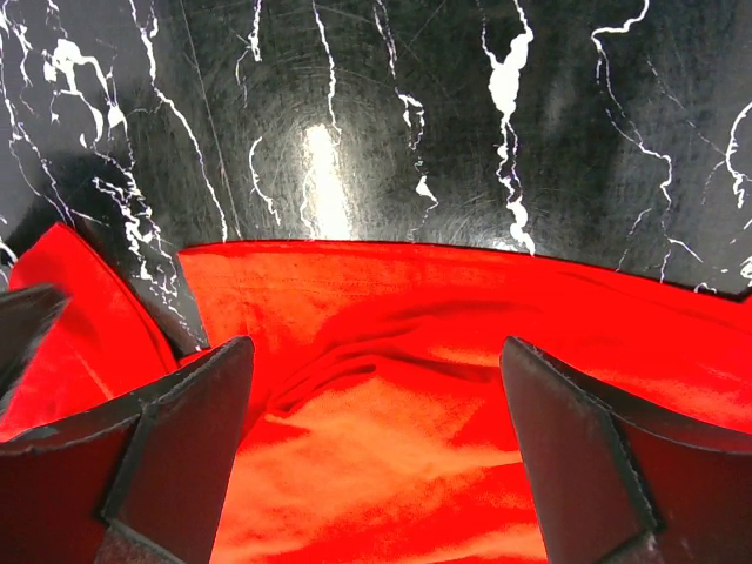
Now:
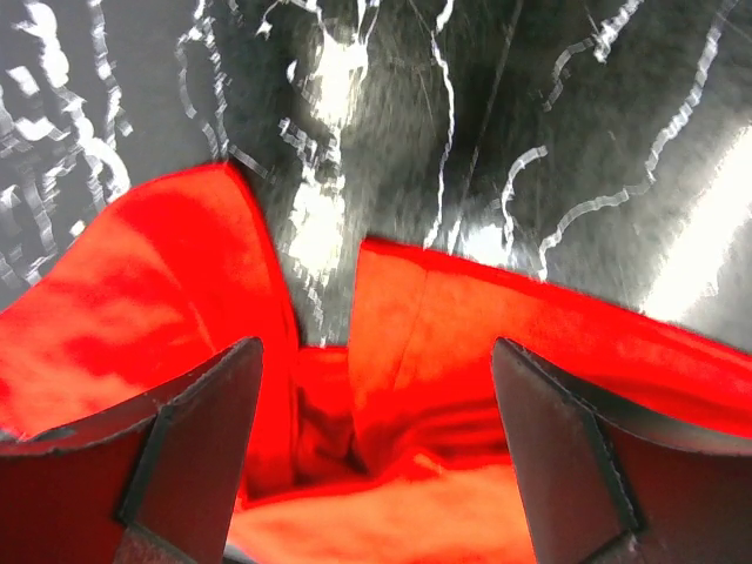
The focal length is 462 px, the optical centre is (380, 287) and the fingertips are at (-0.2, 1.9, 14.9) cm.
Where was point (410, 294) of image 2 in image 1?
[228, 282]
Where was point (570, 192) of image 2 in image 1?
[293, 162]
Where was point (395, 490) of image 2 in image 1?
[259, 453]
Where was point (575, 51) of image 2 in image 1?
[239, 61]
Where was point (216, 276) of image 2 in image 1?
[85, 313]
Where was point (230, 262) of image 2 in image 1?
[93, 298]
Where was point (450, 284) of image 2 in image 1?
[252, 265]
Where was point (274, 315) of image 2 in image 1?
[141, 333]
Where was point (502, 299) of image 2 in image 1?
[294, 264]
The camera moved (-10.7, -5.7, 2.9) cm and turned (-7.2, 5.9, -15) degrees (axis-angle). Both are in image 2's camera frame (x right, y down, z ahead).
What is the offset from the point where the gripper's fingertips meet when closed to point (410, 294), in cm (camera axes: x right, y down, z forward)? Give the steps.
Match in image 1: (228, 282)
Lens distortion: small
Corrected for the turn = (228, 282) rotated by (7.2, -5.9, 15) degrees = (186, 175)
Shift in x = 186 - 410 = -224 px
Pixels from centre = 186 - 380 = -194 px
Depth = (focal length × move right - pixels from centre × move ahead) / shift = (462 × (-10.7) - (-194) × 2.9) / (-224) = (-4943.4 - (-562.6)) / (-224) = -4380.8 / (-224) = 19.6 cm
Right of the camera = (x - centre x) × depth / focal length = (410 - 380) × 19.6 / 462 = 1.3 cm
Down from the camera = (y - centre y) × depth / focal length = (294 - 287) × 19.6 / 462 = 0.3 cm
From the fingertips = (right, down, depth) - fingertips = (1.3, 0.3, 19.6) - (-0.2, 1.9, 14.9) = (1.5, -1.6, 4.7) cm
Between the fingers? no
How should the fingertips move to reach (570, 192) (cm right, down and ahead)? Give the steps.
Match in image 1: (293, 162)
Lens distortion: small
Corrected for the turn = (293, 162) rotated by (7.2, -5.9, 15) degrees = (284, 68)
Shift in x = 284 - 570 = -286 px
Pixels from centre = 284 - 380 = -96 px
Depth = (focal length × move right - pixels from centre × move ahead) / shift = (462 × (-10.7) - (-96) × 2.9) / (-286) = (-4943.4 - (-278.4)) / (-286) = -4665 / (-286) = 16.3 cm
Right of the camera = (x - centre x) × depth / focal length = (570 - 380) × 16.3 / 462 = 6.7 cm
Down from the camera = (y - centre y) × depth / focal length = (192 - 287) × 16.3 / 462 = -3.4 cm
From the fingertips = (right, down, depth) - fingertips = (6.7, -3.4, 16.3) - (-0.2, 1.9, 14.9) = (6.9, -5.3, 1.4) cm
Between the fingers? no
